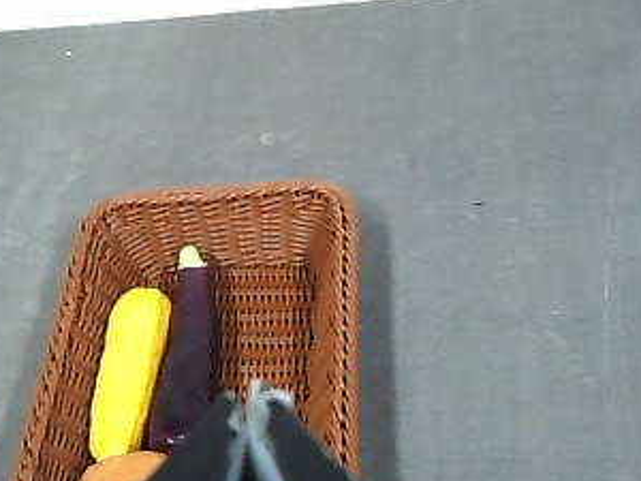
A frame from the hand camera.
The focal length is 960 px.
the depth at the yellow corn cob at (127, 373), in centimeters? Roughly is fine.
roughly 57 centimeters

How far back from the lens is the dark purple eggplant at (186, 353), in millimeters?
roughly 589 millimeters

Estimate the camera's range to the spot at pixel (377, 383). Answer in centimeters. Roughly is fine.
roughly 62 centimeters

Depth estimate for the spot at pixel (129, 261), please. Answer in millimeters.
roughly 672 millimeters

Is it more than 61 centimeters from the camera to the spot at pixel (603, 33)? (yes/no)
yes

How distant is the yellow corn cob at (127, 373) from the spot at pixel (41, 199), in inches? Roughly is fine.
roughly 10 inches

